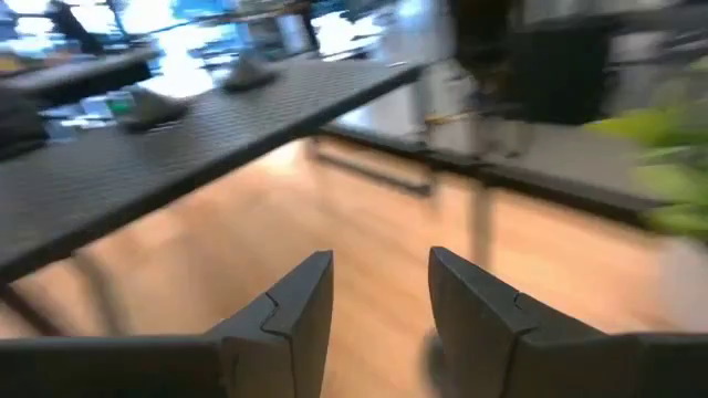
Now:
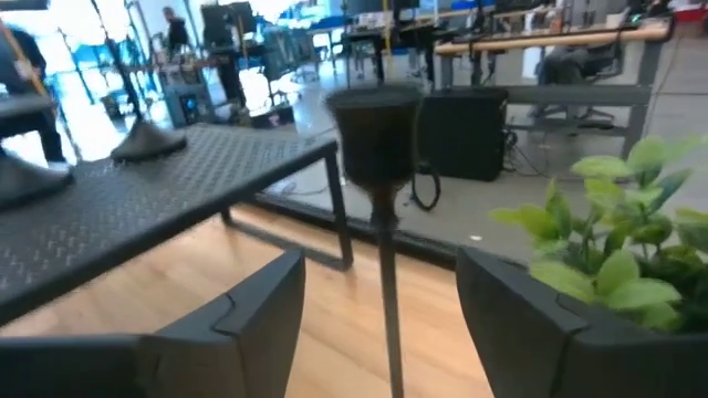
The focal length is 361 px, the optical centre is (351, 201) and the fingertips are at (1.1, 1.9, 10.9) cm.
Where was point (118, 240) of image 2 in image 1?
[221, 153]
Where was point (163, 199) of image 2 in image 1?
[260, 120]
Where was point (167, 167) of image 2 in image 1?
[264, 94]
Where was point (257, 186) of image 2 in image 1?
[341, 110]
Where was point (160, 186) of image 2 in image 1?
[259, 109]
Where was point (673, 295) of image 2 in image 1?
out of view
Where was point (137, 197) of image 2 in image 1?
[240, 119]
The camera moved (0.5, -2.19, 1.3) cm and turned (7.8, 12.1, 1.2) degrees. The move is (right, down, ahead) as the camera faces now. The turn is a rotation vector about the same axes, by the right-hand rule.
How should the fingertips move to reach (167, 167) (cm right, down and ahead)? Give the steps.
Same point in image 1: (264, 94)
Lens distortion: small
Corrected for the turn = (264, 94) rotated by (-7.8, -12.1, -1.2) degrees = (180, 142)
Parallax in y = 142 - 167 = -25 px
Pixels from centre = 142 - 201 = -59 px
Depth = (focal length × move down - pixels from centre × move ahead) / parallax = (361 × (-2.19) - (-59) × 1.3) / (-25) = (-790.59 - (-76.7)) / (-25) = -713.89 / (-25) = 28.6 cm
Right of the camera = (x - centre x) × depth / focal length = (167 - 351) × 28.6 / 361 = -14.6 cm
Down from the camera = (y - centre y) × depth / focal length = (167 - 201) × 28.6 / 361 = -2.7 cm
From the fingertips = (right, down, depth) - fingertips = (-14.6, -2.7, 28.6) - (1.1, 1.9, 10.9) = (-15.7, -4.6, 17.7) cm
Between the fingers? no
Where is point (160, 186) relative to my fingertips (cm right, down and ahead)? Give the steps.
Same point in image 1: (259, 109)
Lens distortion: small
Corrected for the turn = (259, 109) rotated by (-7.8, -12.1, -1.2) degrees = (174, 158)
Parallax in y = 158 - 186 = -28 px
Pixels from centre = 158 - 201 = -43 px
Depth = (focal length × move down - pixels from centre × move ahead) / parallax = (361 × (-2.19) - (-43) × 1.3) / (-28) = (-790.59 - (-55.9)) / (-28) = -734.69 / (-28) = 26.2 cm
Right of the camera = (x - centre x) × depth / focal length = (160 - 351) × 26.2 / 361 = -13.9 cm
Down from the camera = (y - centre y) × depth / focal length = (186 - 201) × 26.2 / 361 = -1.1 cm
From the fingertips = (right, down, depth) - fingertips = (-13.9, -1.1, 26.2) - (1.1, 1.9, 10.9) = (-15.0, -3.0, 15.3) cm
Between the fingers? no
